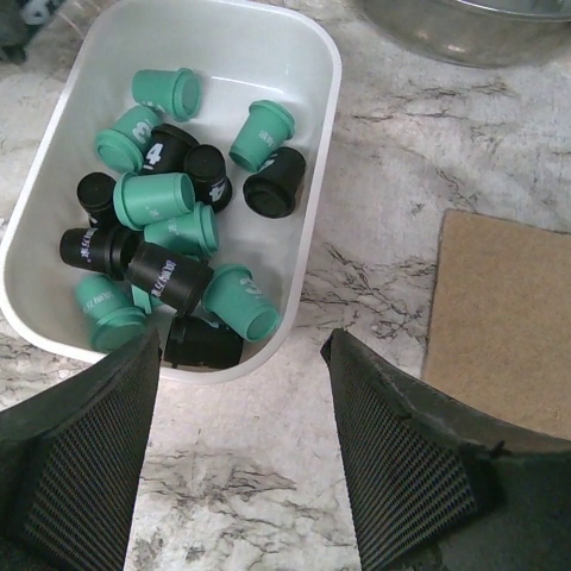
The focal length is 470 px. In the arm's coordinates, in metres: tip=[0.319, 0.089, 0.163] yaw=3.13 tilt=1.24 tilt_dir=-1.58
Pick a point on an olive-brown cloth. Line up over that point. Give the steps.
Olive-brown cloth: pixel (508, 332)
Where the gripper would land: (245, 404)
Gap right in the picture ≈ 0.170 m
Gap up in the picture ≈ 0.043 m
Picture right, in the arm's axes = (cos(yaw), sin(yaw)) = (cos(3.13), sin(3.13)) = (-1.000, 0.012)
Picture up, in the arm's axes = (-sin(yaw), cos(yaw)) = (-0.012, -1.000)
Move = gap right × picture right + gap up × picture up = 0.170 × (-1.000, 0.012) + 0.043 × (-0.012, -1.000) = (-0.171, -0.041) m
Target = tip + move = (0.319, 0.089) + (-0.171, -0.041) = (0.148, 0.048) m
Length of the move = √((-0.171)² + (-0.041)²) = 0.176 m
Lined up before moving (within 0.02 m)? 0.176 ≥ 0.02, so no
